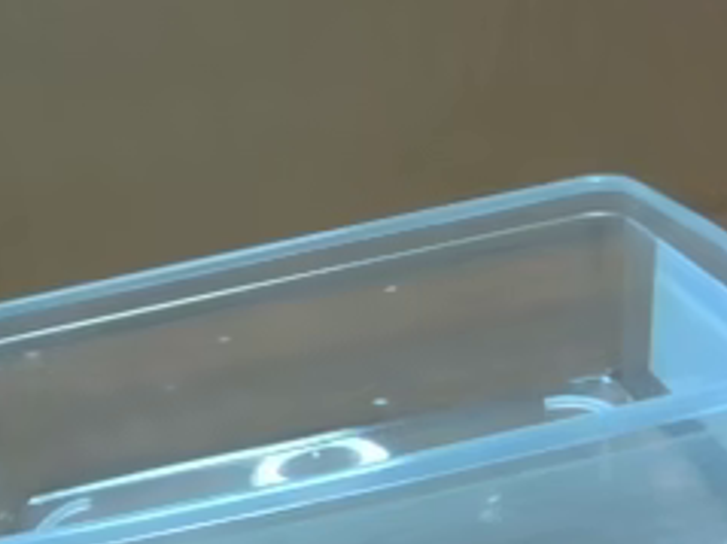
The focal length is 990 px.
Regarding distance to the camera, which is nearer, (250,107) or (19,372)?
(19,372)

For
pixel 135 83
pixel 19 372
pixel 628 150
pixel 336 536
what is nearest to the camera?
pixel 336 536

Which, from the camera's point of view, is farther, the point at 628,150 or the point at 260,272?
the point at 628,150

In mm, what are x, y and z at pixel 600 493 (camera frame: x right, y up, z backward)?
(69, -65, -295)

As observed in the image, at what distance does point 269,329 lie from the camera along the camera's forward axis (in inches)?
17.49

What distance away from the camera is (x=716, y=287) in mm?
379

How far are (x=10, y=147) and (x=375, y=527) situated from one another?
0.386 metres

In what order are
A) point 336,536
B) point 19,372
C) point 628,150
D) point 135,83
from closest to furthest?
point 336,536 < point 19,372 < point 135,83 < point 628,150

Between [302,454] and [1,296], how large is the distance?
0.255 metres

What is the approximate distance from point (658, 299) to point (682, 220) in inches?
1.71

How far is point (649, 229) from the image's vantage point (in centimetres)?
42.4

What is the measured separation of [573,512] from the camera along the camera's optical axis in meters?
0.296

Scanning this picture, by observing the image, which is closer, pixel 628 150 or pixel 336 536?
pixel 336 536

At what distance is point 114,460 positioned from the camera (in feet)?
1.486

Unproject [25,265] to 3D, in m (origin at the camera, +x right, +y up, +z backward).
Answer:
(-0.212, 0.004, -0.600)

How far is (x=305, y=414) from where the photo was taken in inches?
18.29

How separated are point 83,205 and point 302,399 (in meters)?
0.217

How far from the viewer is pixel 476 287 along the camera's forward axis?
1.492ft

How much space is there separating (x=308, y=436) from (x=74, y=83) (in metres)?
0.253

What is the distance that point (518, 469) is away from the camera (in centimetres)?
28.3

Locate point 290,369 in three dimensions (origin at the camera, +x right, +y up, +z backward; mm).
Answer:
(-35, -45, -454)

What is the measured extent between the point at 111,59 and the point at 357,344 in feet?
0.773

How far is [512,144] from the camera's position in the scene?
623mm
